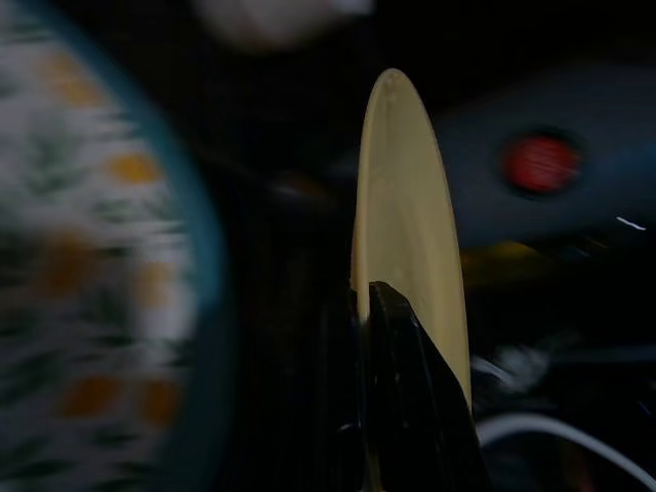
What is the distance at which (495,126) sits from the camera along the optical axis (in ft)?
0.96

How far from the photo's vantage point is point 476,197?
0.947ft

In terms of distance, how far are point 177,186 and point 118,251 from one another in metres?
0.03

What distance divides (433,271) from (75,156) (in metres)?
0.18

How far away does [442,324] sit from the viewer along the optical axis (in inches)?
9.13

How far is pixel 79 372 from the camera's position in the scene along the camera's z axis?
120 mm

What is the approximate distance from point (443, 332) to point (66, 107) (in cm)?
20.1

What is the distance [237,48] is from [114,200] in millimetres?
171

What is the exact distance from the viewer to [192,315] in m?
0.14

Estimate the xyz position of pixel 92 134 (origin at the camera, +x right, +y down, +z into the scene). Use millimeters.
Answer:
(-79, -35, 135)

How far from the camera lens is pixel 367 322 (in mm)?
89

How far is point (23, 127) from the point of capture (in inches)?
4.86

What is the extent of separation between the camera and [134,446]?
119 mm

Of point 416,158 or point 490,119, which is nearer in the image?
point 416,158

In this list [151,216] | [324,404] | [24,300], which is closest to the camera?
[324,404]

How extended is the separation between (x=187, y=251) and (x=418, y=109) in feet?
0.45

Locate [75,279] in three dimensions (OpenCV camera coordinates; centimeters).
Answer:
(-7.9, 1.1, 12.6)

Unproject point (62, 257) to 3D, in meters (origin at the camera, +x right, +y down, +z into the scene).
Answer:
(-0.083, 0.005, 0.125)

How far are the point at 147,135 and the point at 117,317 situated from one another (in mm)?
62

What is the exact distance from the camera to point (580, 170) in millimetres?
258

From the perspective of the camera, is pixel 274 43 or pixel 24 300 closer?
pixel 24 300

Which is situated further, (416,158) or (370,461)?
(416,158)

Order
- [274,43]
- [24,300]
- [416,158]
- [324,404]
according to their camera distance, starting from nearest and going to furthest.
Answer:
[324,404] → [24,300] → [416,158] → [274,43]
